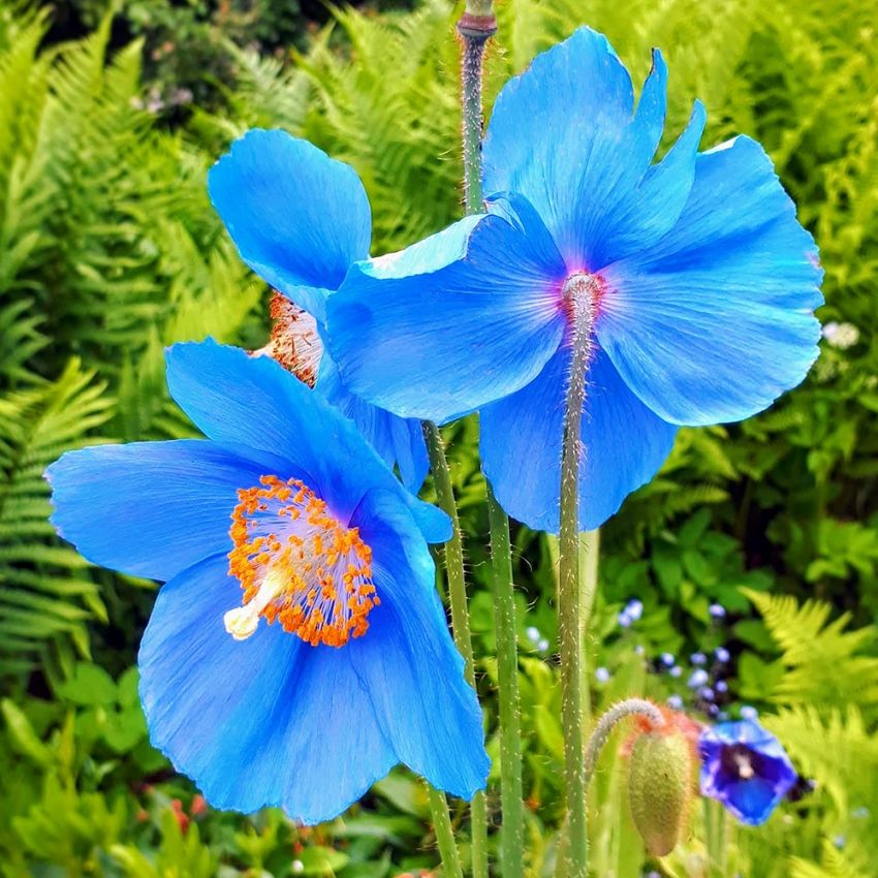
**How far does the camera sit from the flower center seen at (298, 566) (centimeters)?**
around 31.7 cm

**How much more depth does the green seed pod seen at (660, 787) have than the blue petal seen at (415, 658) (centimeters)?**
around 7.0 cm

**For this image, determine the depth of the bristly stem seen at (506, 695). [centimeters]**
around 30.8 cm

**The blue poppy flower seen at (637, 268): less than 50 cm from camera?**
yes

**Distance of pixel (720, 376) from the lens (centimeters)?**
around 29.5 cm

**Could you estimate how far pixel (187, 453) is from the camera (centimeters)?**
around 30.7 cm

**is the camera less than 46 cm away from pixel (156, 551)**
yes

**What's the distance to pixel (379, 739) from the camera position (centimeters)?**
around 30.6 cm

